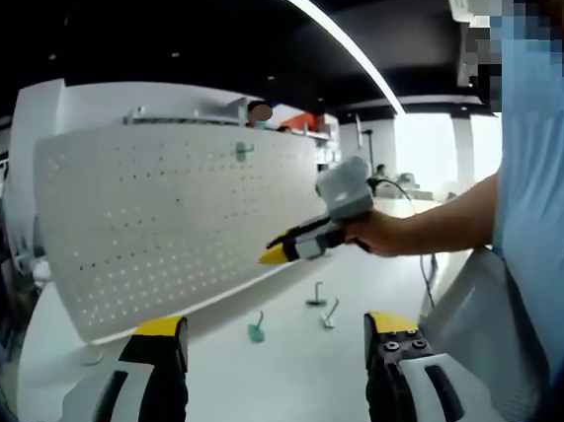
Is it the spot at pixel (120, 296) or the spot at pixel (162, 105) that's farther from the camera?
the spot at pixel (162, 105)
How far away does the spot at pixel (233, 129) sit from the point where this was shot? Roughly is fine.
421 millimeters
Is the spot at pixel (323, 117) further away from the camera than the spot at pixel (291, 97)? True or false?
true
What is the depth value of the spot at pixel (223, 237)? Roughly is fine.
426 millimeters
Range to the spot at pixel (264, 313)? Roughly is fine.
375 millimeters
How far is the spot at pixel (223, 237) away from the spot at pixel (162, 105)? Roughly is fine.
2814 millimeters
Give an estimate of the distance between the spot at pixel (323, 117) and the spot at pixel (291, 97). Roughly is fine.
1194 millimeters
